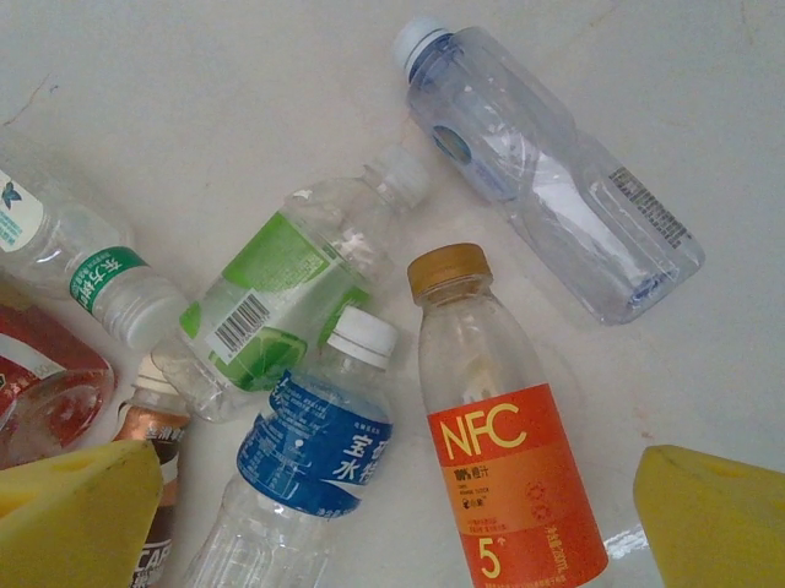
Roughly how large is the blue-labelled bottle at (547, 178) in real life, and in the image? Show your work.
Actual size: about 17.8 cm
Endpoints: (401, 33), (664, 295)
Size in the image = sqrt((664 - 401)^2 + (295 - 33)^2) = 371 px
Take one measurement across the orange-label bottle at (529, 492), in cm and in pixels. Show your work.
Actual size: about 5.3 cm
Endpoints: (455, 513), (579, 479)
Size in the image = sqrt((579 - 455)^2 + (513 - 479)^2) = 129 px
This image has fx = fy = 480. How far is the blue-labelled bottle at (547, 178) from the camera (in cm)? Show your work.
Depth = focal length * actual size / size in the image = 480 * 17.8 / 371 = 23.0 cm
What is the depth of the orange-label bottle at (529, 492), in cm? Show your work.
Depth = focal length * actual size / size in the image = 480 * 5.3 / 129 = 19.7 cm
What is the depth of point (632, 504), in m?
0.235
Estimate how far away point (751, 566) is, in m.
0.066
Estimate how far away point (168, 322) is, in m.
0.259
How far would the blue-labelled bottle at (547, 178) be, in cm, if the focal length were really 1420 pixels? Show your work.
Depth = focal length * actual size / size in the image = 1420 * 17.8 / 371 = 68.1 cm
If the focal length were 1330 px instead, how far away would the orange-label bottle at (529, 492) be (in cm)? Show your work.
Depth = focal length * actual size / size in the image = 1330 * 5.3 / 129 = 54.6 cm
